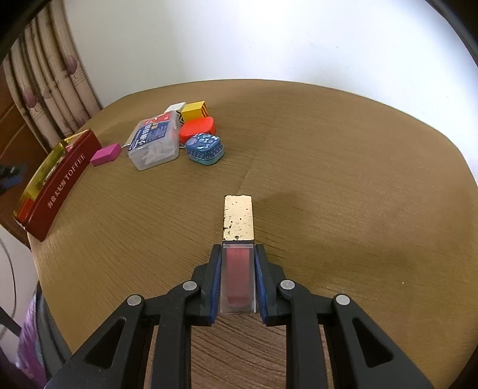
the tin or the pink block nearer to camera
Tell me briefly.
The tin is the nearer one.
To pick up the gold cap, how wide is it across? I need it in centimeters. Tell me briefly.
I'd put it at 1.9 cm.
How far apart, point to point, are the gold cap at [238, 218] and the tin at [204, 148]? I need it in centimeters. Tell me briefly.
Close to 9.0 cm.
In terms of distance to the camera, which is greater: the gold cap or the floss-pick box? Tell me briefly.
The floss-pick box is more distant.
